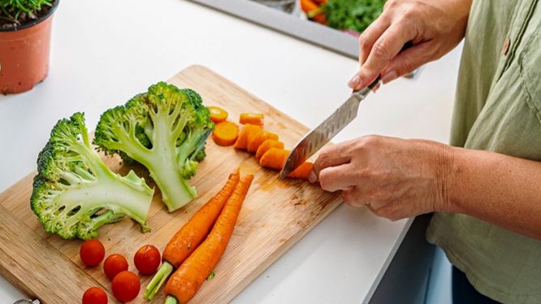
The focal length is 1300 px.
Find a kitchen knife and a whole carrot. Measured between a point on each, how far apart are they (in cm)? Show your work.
Kitchen knife: at (326, 129), depth ≈ 137.1 cm
Whole carrot: at (204, 255), depth ≈ 125.3 cm
Gap across the image ≈ 16.9 cm
Depth gap = 137.1 − 125.3 = 11.8 cm
Straight-line distance = √(gap across the image² + depth gap²) = √(16.9² + 11.8²) = 20.6 cm
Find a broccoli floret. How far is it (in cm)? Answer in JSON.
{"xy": [159, 136], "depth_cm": 134.2}
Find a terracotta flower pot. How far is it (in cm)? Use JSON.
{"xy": [19, 54], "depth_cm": 138.2}
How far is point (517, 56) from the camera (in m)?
1.27
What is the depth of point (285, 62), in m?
1.51
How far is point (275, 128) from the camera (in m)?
1.41
